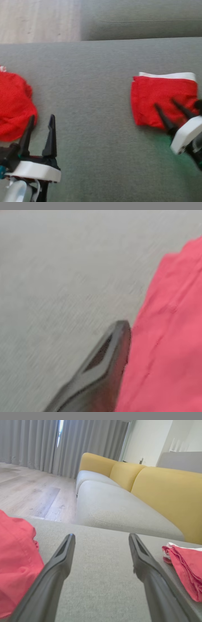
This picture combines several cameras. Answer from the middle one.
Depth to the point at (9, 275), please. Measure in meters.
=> About 0.36 meters.
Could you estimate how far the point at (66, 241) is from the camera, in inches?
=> 15 inches, roughly.
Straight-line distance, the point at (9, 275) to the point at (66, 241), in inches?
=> Straight line: 3 inches.
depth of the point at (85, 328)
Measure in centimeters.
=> Roughly 24 centimeters from the viewpoint.
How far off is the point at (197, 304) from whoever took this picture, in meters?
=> Estimated at 0.15 meters.
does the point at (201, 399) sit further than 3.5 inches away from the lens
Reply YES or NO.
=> YES
